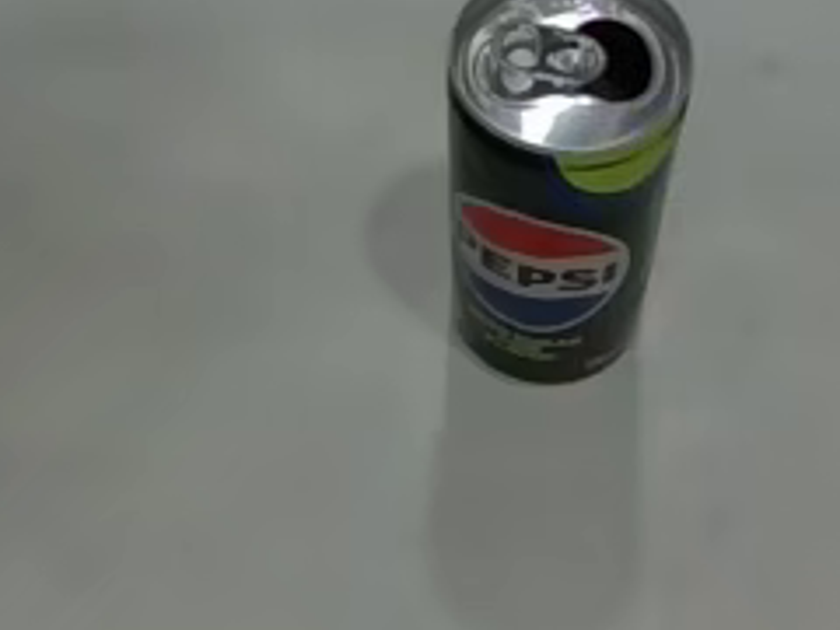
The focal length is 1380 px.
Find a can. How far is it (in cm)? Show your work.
Location: (561, 117)
Opposite edges: (453, 175), (666, 175)
Size in pixels = 666 − 453 = 213 px
Physical size ≈ 4.6 cm
Depth = focal length × physical size / size in pixels = 1380 × 4.6 / 213 = 29.8 cm
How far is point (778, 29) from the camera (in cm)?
42.5
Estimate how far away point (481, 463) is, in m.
0.355
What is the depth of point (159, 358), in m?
0.365
